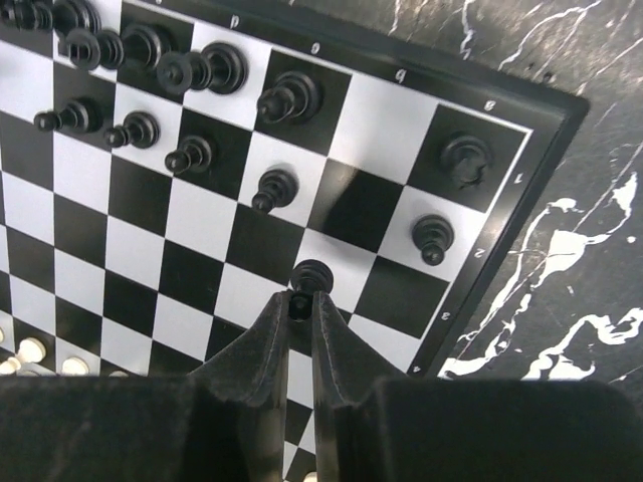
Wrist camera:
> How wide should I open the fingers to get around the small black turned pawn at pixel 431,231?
Around 1.4 cm, I'd say.
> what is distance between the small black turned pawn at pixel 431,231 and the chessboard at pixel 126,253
Close to 14.8 cm.
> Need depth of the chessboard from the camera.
Approximately 21.7 cm.
